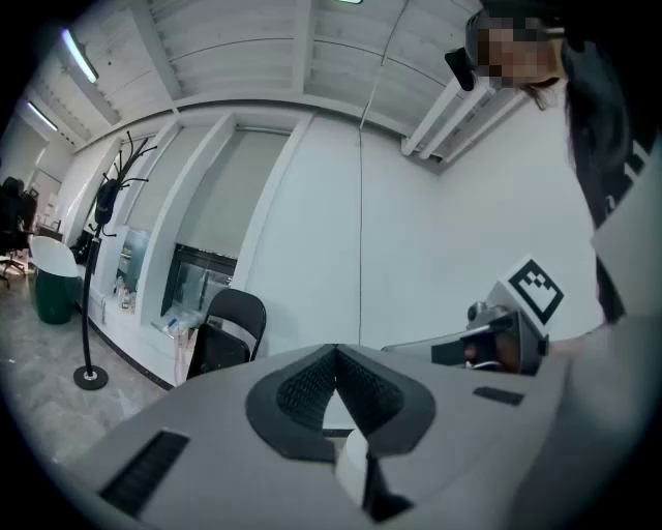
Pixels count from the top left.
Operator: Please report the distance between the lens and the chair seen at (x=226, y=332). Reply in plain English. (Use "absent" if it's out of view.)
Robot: The chair seen at (x=226, y=332) has a depth from the camera of 72.6 cm.
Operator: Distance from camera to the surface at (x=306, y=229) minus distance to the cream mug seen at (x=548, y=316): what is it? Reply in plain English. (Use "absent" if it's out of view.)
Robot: absent
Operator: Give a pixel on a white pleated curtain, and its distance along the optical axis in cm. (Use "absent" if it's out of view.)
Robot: absent
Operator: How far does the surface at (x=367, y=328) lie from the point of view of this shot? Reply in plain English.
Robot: The range from the camera to the surface at (x=367, y=328) is 98.8 cm.
